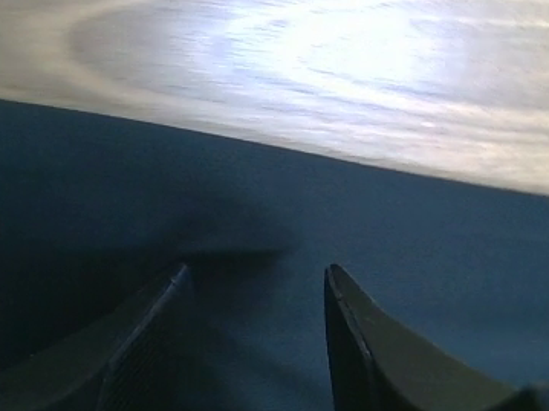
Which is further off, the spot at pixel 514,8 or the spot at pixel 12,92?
spot at pixel 514,8
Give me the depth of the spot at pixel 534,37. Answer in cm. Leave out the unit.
18.5
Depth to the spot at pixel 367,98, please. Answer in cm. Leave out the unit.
16.5
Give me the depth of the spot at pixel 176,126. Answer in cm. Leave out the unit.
14.5
